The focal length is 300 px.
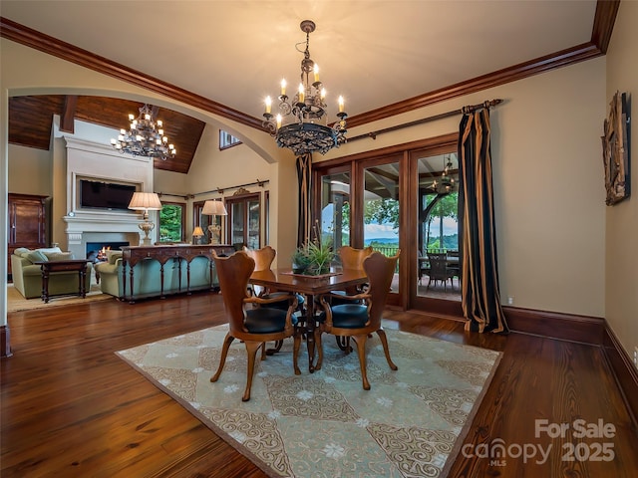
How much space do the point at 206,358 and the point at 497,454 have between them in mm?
2235

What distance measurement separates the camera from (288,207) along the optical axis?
5555 mm

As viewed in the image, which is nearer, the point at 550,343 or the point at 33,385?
the point at 33,385

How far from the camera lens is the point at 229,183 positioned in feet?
27.7

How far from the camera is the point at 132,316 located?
403cm

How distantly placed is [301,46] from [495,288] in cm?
340

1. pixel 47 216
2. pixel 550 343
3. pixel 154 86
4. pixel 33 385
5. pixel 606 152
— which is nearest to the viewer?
pixel 33 385

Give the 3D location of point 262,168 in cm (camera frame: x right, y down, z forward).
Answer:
(-142, -177, 746)

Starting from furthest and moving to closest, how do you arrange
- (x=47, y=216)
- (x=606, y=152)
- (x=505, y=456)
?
(x=47, y=216), (x=606, y=152), (x=505, y=456)

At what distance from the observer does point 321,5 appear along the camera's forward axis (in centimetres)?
245

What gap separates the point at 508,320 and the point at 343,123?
9.60 feet

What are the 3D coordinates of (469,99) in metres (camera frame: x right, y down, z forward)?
(1.92, -1.79, 3.79)

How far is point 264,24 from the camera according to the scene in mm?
2684

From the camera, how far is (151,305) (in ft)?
15.4

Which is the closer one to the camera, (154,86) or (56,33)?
(56,33)

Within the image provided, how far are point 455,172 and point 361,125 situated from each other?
5.69 feet

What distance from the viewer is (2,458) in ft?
4.72

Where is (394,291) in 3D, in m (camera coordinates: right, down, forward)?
(1.17, 0.82, 4.62)

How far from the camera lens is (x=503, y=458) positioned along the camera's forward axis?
4.79 ft

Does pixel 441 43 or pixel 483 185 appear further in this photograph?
pixel 483 185

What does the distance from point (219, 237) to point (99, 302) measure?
3.75m

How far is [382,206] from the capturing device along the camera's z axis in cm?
477

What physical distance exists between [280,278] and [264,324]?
0.45 meters
